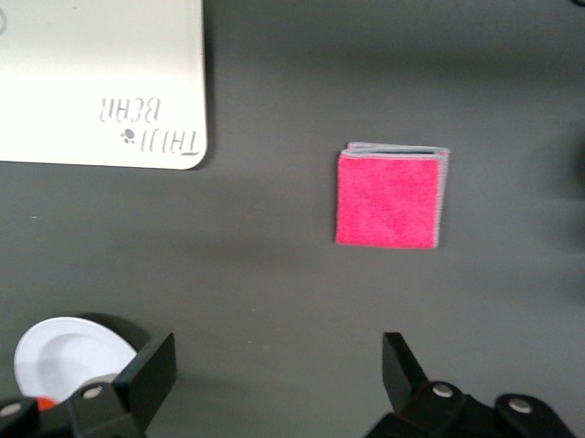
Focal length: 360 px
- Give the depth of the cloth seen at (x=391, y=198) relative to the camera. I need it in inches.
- 16.3 in
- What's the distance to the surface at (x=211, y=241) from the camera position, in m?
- 0.474 m
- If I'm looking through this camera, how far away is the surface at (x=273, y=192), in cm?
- 44.5 cm
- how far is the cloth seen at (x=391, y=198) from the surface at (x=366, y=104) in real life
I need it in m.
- 0.112 m
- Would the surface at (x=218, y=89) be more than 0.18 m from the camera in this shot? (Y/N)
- Y
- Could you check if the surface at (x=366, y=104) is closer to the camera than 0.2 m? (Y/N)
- N
